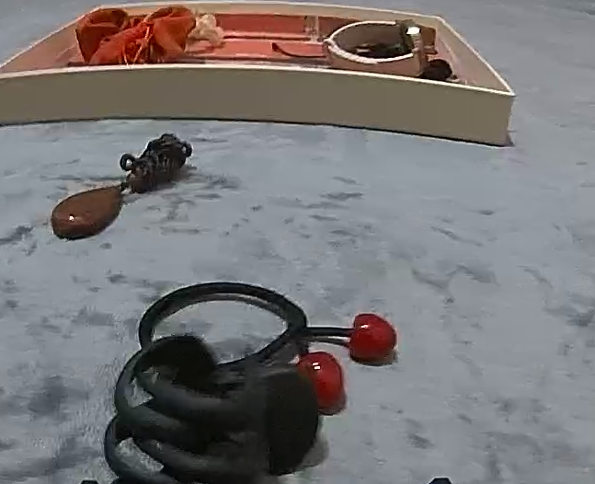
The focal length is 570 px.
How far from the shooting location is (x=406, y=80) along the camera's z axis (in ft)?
1.033

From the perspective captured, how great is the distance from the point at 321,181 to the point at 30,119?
19.8 centimetres

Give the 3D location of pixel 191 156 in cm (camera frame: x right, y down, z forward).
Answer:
(-5.3, -4.4, 28.7)

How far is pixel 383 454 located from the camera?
151mm

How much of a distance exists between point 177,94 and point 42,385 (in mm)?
210

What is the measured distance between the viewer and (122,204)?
24.8 centimetres

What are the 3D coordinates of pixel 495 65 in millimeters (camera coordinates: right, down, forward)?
(185, -171, 498)

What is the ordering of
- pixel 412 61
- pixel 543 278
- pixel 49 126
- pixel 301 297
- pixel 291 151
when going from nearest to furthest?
1. pixel 301 297
2. pixel 543 278
3. pixel 291 151
4. pixel 49 126
5. pixel 412 61

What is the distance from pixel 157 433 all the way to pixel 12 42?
597 mm

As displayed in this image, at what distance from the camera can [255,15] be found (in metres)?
0.520

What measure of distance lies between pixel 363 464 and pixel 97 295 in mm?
113

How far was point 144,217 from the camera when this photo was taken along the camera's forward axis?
0.238 metres

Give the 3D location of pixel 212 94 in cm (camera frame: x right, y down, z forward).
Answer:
(-4.8, -8.8, 32.5)

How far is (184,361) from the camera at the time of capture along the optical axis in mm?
130

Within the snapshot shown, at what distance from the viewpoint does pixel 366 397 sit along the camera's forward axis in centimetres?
17.0

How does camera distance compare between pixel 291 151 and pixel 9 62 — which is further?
pixel 9 62

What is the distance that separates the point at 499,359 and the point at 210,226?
12.5cm

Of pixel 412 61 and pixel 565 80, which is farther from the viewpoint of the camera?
pixel 565 80

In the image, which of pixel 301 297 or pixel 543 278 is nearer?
pixel 301 297

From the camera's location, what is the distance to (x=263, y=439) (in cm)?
12.5

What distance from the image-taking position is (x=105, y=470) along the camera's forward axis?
0.451 ft

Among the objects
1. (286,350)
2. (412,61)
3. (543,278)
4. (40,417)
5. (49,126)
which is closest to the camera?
(40,417)

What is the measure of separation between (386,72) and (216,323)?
266mm
